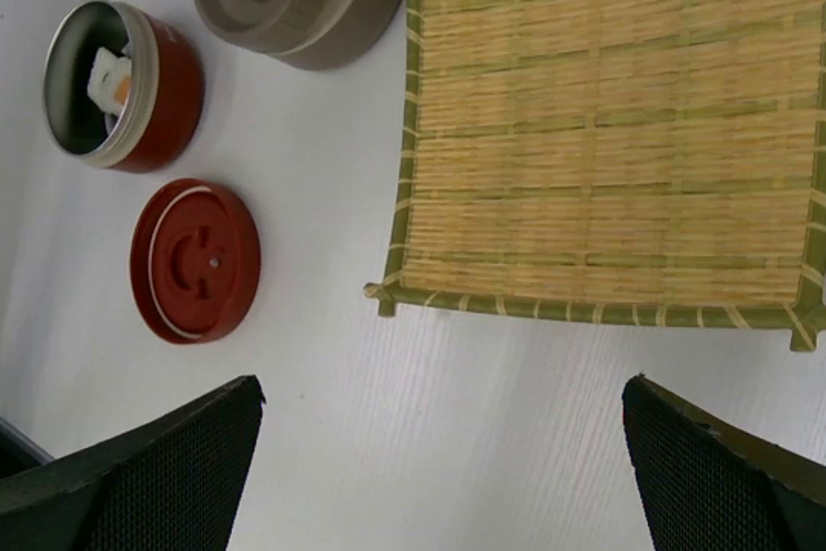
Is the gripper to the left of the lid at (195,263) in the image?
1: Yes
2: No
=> 2
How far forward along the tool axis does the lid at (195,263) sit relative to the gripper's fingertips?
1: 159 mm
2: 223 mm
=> 2
